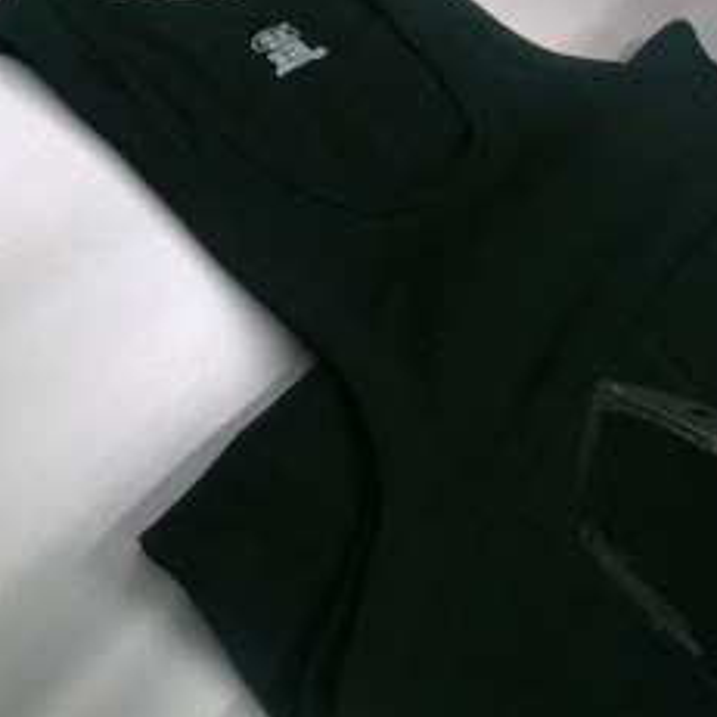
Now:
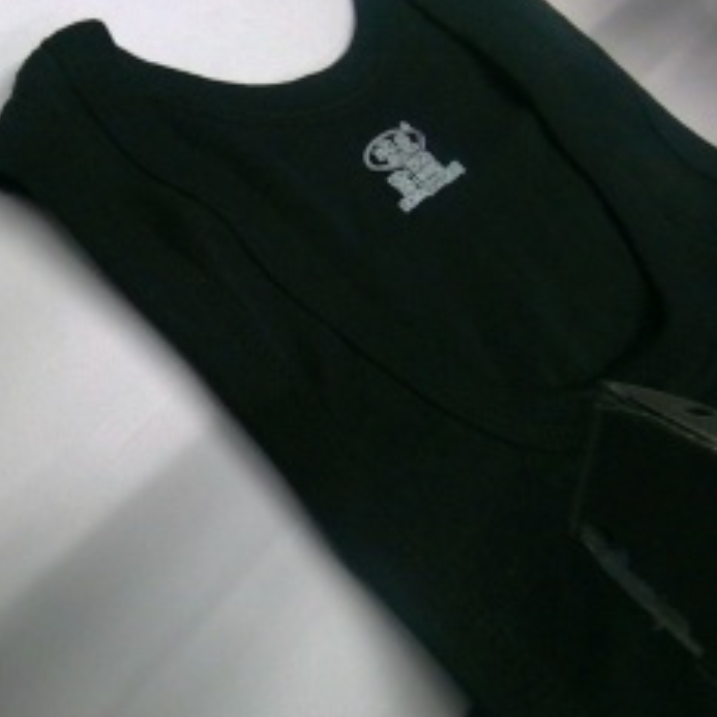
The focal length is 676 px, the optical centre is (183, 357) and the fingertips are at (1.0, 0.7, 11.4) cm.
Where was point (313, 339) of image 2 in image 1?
[205, 142]
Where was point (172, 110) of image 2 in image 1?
[113, 9]
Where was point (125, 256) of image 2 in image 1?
[78, 88]
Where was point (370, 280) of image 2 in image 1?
[249, 113]
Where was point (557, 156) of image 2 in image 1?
[401, 45]
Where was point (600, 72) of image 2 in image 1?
out of view
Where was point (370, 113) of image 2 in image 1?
[260, 16]
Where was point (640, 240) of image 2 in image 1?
[459, 96]
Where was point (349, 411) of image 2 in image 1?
[227, 182]
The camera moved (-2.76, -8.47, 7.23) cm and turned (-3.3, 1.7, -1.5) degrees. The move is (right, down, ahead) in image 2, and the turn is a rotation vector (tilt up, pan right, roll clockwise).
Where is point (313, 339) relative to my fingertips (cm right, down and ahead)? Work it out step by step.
Match in image 1: (205, 142)
Lens distortion: small
Without the rotation = (205, 142) rotated by (3.3, -1.7, 1.5) degrees = (191, 99)
Shift in y = 99 − 339 = -240 px
Pixels from centre = 99 − 357 = -258 px
Depth = (focal length × move down − pixels from centre × move ahead) ÷ shift = (676 × (-8.47) − (-258) × 7.23) ÷ (-240) = (-5725.72 − (-1865.34)) ÷ (-240) = -3860.38 ÷ (-240) = 16.1 cm
Right of the camera = (x − centre x) × depth ÷ focal length = (313 − 183) × 16.1 ÷ 676 = 3.1 cm
Down from the camera = (y − centre y) × depth ÷ focal length = (339 − 357) × 16.1 ÷ 676 = -0.4 cm
From the fingertips = (right, down, depth) − fingertips = (3.1, -0.4, 16.1) − (1.0, 0.7, 11.4) = (2.1, -1.1, 4.7) cm
Between the fingers? no
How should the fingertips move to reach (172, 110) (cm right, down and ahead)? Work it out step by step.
Match in image 1: (113, 9)
Lens distortion: small
Without the rotation = (113, 9) rotated by (3.3, -1.7, 1.5) degrees = (100, -45)
Shift in y = -45 − 110 = -155 px
Pixels from centre = -45 − 357 = -402 px
Depth = (focal length × move down − pixels from centre × move ahead) ÷ shift = (676 × (-8.47) − (-402) × 7.23) ÷ (-155) = (-5725.72 − (-2906.46)) ÷ (-155) = -2819.26 ÷ (-155) = 18.2 cm
Right of the camera = (x − centre x) × depth ÷ focal length = (172 − 183) × 18.2 ÷ 676 = -0.3 cm
Down from the camera = (y − centre y) × depth ÷ focal length = (110 − 357) × 18.2 ÷ 676 = -6.6 cm
From the fingertips = (right, down, depth) − fingertips = (-0.3, -6.6, 18.2) − (1.0, 0.7, 11.4) = (-1.3, -7.3, 6.8) cm
Between the fingers? no
